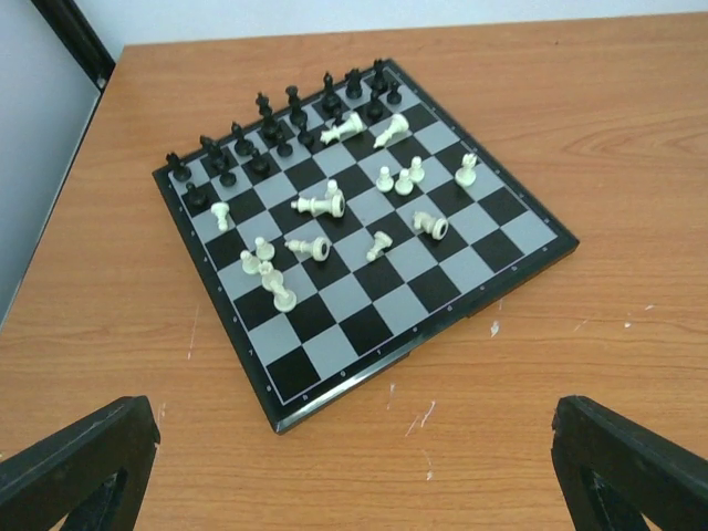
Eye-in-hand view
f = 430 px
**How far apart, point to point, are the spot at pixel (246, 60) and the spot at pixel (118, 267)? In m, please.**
0.290 meters.

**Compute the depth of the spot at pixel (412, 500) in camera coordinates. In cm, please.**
29.0 centimeters.

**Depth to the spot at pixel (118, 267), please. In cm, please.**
39.6 centimeters.

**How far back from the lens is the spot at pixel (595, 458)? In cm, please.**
7.7 centimeters.

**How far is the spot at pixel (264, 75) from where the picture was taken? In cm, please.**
50.1 centimeters.

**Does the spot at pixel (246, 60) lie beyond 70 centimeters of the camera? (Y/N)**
N.

